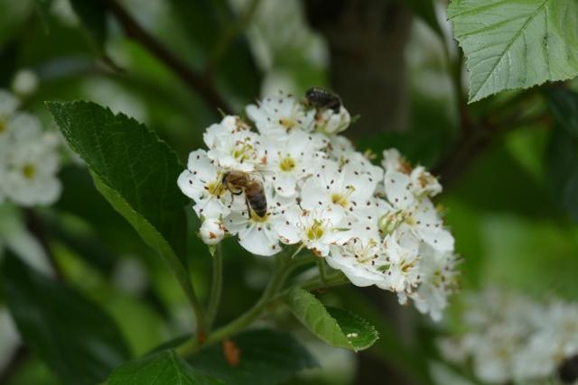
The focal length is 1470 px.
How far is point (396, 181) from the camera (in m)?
0.35
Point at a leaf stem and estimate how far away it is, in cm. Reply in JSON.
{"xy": [251, 312], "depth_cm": 34.5}
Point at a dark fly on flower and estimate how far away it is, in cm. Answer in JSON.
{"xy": [323, 98], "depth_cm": 35.4}
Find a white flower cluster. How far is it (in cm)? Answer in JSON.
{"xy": [321, 198], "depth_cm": 33.1}
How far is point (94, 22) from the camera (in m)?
0.41
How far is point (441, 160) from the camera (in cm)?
43.2
